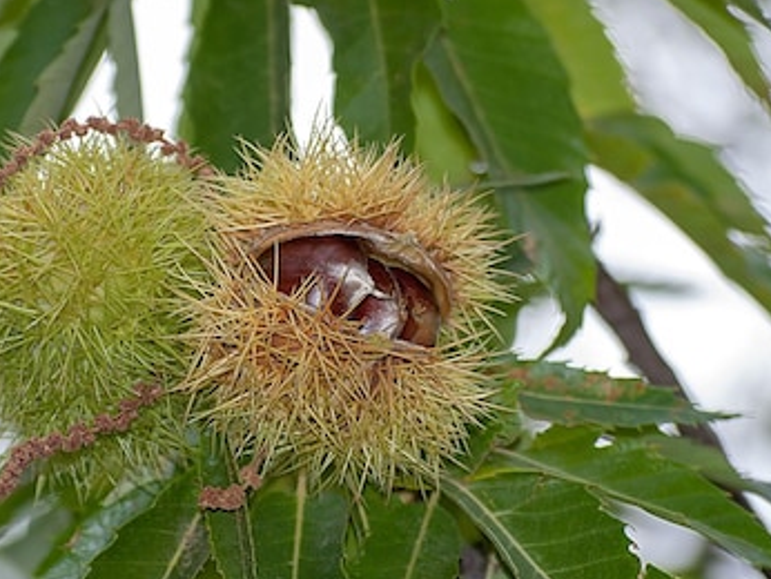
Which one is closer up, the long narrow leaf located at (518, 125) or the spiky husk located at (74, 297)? spiky husk
